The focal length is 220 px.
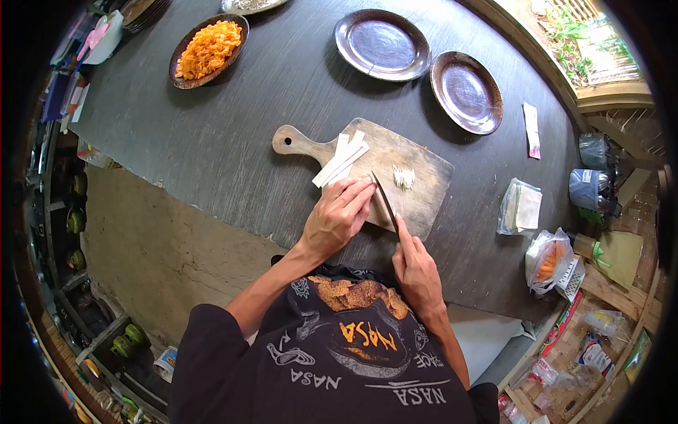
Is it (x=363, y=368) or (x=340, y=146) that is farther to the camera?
(x=340, y=146)

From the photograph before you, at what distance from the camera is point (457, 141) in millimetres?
372

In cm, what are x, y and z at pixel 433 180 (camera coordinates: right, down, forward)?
(16.9, -7.3, 37.1)

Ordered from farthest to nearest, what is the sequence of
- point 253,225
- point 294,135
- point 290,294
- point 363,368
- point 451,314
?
point 451,314
point 253,225
point 294,135
point 290,294
point 363,368

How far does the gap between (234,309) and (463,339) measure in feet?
2.316

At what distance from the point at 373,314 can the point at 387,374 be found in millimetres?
87

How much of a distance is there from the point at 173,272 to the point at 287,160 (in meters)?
1.743

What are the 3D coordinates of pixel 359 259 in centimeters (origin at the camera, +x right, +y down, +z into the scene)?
(3.1, 7.3, 39.9)

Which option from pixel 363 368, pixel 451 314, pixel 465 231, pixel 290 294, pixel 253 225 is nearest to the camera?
pixel 363 368

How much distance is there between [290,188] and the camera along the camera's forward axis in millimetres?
361

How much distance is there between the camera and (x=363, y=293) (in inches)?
12.01

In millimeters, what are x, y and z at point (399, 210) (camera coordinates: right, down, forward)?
(101, -18, 374)

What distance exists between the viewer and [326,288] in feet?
0.962

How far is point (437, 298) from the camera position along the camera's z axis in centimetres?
32.5

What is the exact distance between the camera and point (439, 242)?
1.355ft

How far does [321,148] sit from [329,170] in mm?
38

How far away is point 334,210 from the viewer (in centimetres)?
30.7

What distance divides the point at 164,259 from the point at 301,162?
5.795ft

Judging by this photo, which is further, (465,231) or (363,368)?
(465,231)

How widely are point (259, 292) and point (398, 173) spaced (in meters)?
0.314

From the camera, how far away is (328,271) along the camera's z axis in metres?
0.389

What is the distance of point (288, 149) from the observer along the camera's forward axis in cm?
33.5
